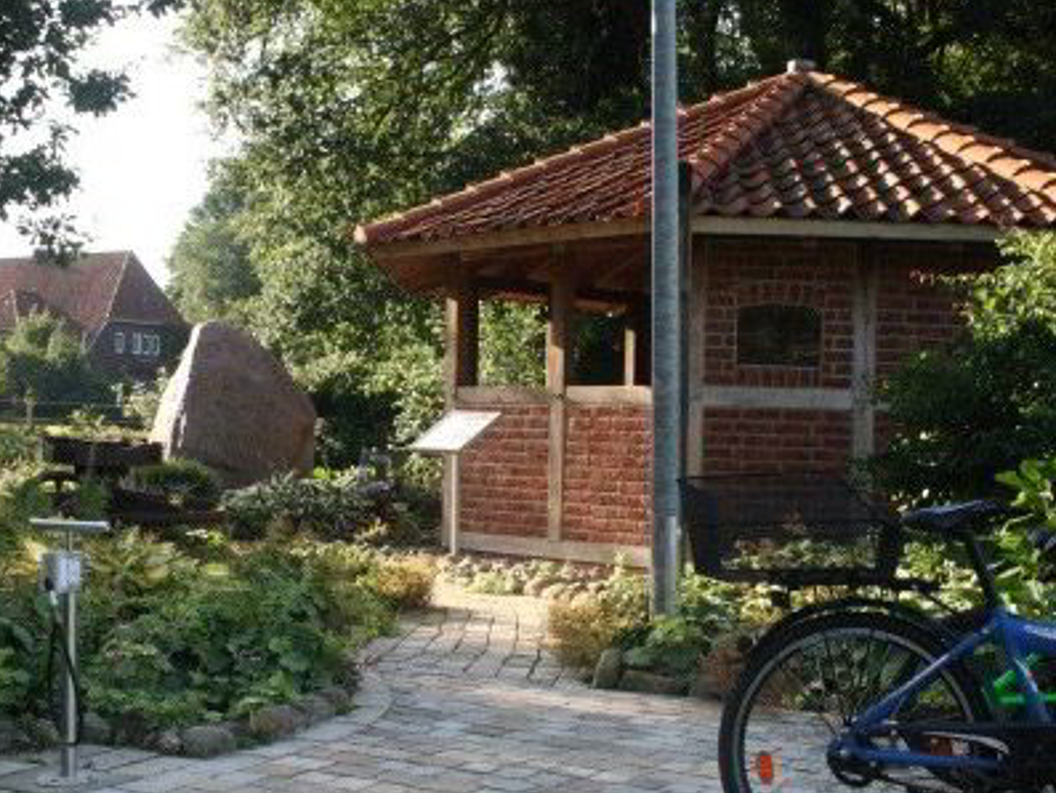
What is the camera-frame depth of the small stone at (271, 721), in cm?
696.1
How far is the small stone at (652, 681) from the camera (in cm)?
833.6
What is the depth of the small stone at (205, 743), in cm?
660.5
